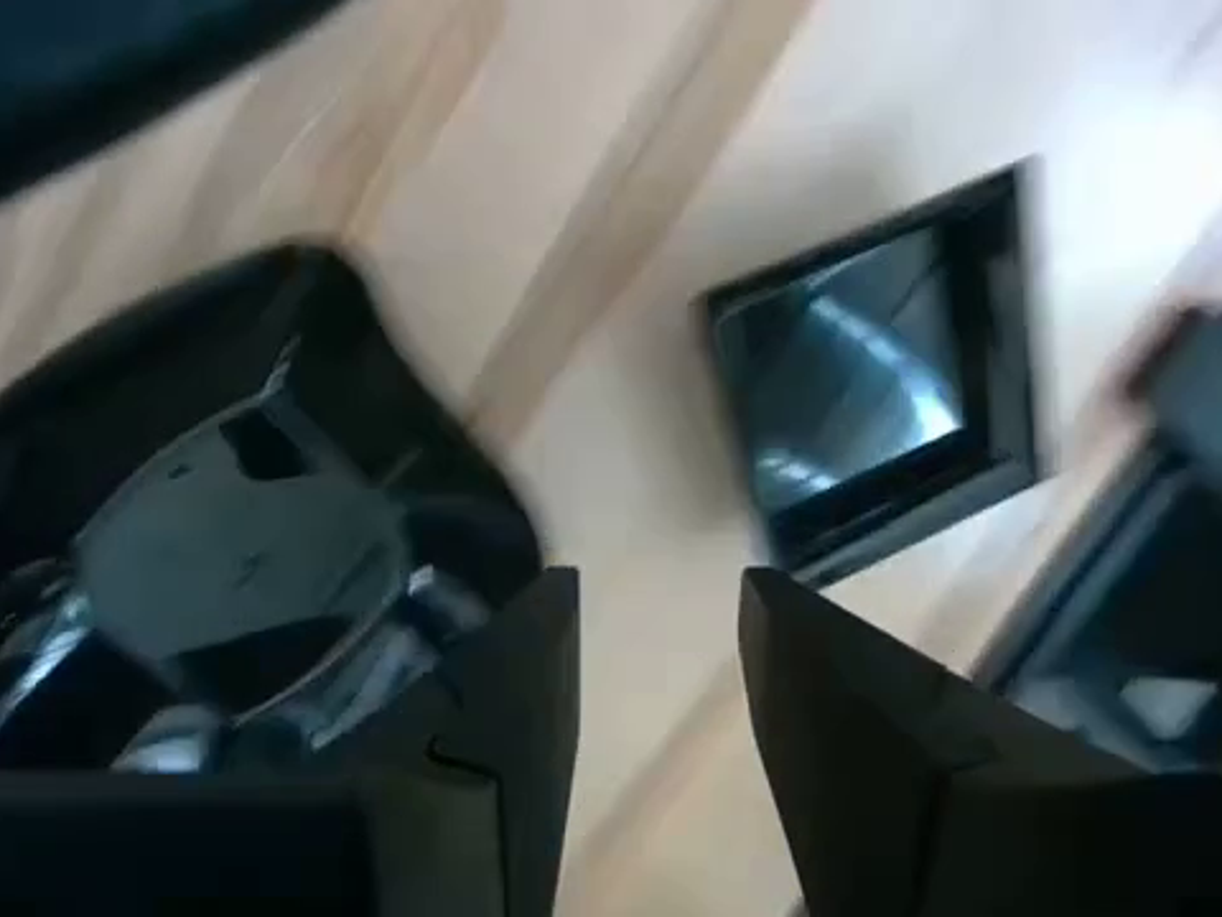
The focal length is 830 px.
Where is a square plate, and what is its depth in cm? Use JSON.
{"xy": [889, 383], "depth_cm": 15.2}
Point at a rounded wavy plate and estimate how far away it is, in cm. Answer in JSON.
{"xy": [154, 587], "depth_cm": 12.3}
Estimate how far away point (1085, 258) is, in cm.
16.9
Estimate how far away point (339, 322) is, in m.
0.123
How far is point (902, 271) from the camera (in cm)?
14.7
